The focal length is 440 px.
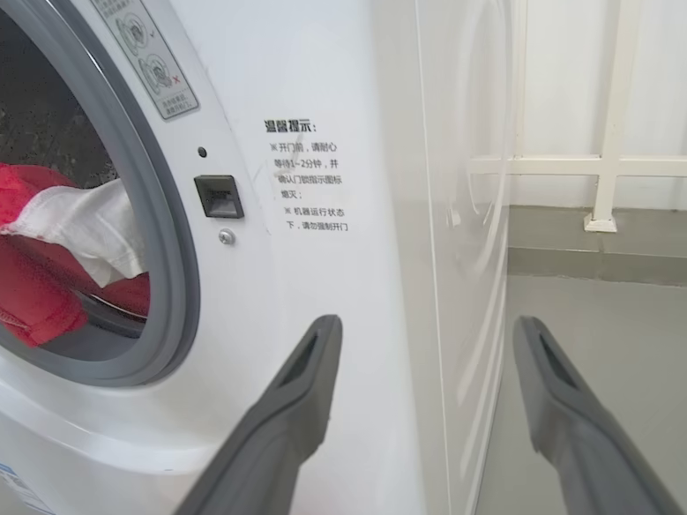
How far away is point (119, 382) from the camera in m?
0.365

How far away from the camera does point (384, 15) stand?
0.480ft

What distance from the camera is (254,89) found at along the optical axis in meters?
0.169

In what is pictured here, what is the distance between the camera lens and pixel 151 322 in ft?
0.990

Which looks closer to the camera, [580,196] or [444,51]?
[444,51]

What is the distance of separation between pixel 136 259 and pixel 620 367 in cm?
73.4

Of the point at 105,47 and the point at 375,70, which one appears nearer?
the point at 375,70

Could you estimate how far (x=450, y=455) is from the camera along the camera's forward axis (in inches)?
12.25

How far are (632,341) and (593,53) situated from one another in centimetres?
60.6

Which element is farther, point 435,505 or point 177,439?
point 177,439

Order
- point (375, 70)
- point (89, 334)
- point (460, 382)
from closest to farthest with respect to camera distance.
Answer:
point (375, 70), point (460, 382), point (89, 334)

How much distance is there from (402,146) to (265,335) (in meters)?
0.147

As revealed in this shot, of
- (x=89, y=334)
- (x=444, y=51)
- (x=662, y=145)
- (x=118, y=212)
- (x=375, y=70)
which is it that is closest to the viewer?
(x=375, y=70)

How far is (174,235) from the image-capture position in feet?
0.836

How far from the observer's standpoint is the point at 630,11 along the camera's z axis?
0.734 metres

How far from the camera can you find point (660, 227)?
3.011 ft

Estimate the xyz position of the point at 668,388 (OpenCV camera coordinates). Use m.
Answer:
(0.513, 0.210, 0.616)

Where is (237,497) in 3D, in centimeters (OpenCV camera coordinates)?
(-1.5, 3.4, 6.4)

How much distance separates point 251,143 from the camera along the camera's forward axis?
0.181 metres

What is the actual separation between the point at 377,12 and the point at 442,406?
23.0 cm

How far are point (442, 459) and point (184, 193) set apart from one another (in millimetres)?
232

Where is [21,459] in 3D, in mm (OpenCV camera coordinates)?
(-347, 219, 510)

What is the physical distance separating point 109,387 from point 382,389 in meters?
0.265
